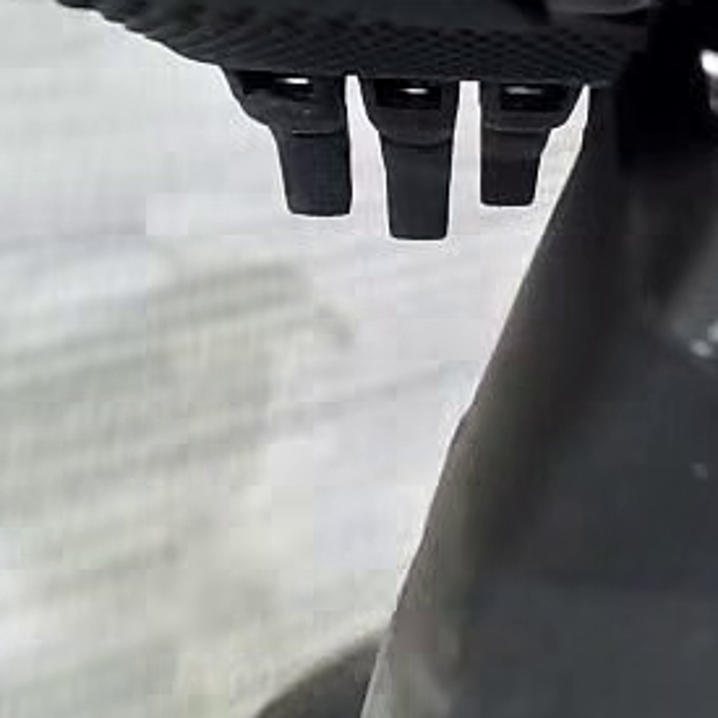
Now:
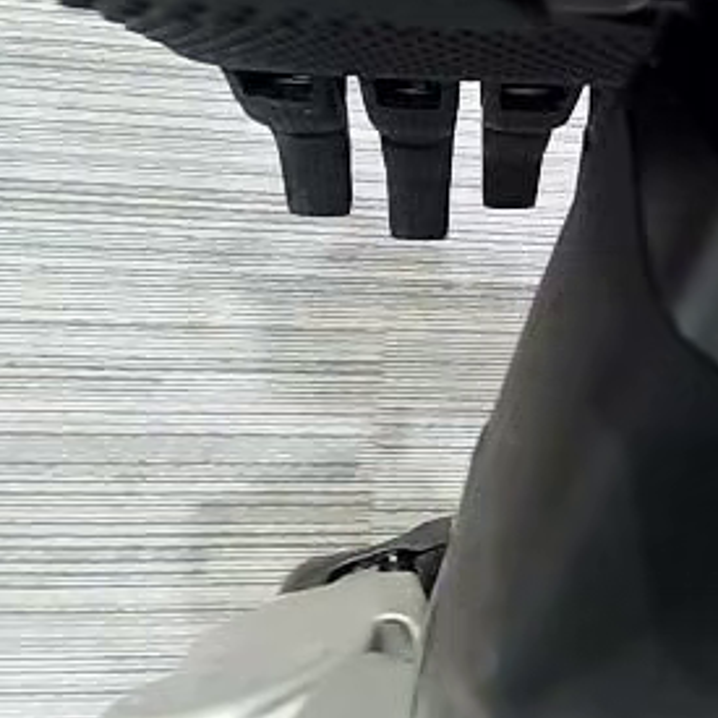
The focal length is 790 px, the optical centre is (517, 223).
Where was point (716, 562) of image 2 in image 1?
on the gripper
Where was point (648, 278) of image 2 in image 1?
on the gripper
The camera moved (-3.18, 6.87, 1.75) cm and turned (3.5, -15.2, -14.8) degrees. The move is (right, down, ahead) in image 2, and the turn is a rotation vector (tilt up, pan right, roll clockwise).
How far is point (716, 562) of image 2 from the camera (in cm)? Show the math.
Match in image 1: it moves with the camera, so can't triangulate
Estimated depth ≈ 7.4 cm
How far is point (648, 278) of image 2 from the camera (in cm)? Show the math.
Match in image 1: it moves with the camera, so can't triangulate
Estimated depth ≈ 6.9 cm
